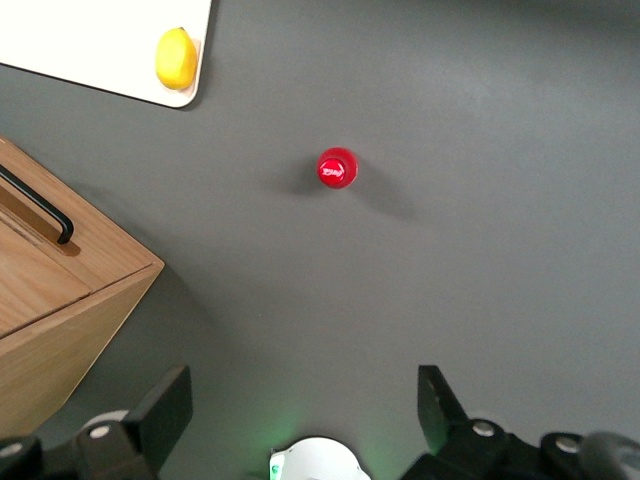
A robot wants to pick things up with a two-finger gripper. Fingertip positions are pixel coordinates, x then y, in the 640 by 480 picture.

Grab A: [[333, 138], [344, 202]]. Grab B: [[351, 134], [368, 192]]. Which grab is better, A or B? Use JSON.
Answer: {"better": "A", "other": "misses"}

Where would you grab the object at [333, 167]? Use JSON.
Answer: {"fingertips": [[314, 152], [355, 185]]}

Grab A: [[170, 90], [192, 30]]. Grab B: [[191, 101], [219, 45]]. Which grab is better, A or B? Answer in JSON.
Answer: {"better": "A", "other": "misses"}

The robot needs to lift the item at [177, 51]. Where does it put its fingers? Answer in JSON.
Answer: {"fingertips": [[152, 60], [209, 63]]}

